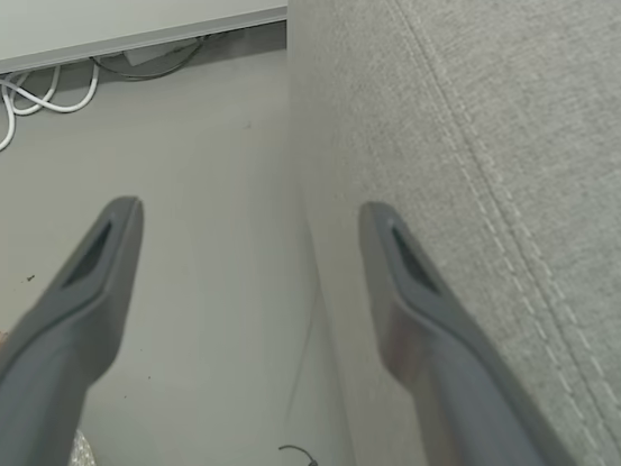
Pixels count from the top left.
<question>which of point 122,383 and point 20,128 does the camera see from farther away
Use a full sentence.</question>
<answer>From the camera's viewpoint, the farther of point 122,383 and point 20,128 is point 20,128.</answer>
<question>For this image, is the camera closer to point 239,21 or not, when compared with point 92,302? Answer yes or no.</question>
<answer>No</answer>
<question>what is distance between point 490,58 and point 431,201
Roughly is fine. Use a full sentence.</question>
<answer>As the crow flies, point 490,58 to point 431,201 is 6 cm.</answer>
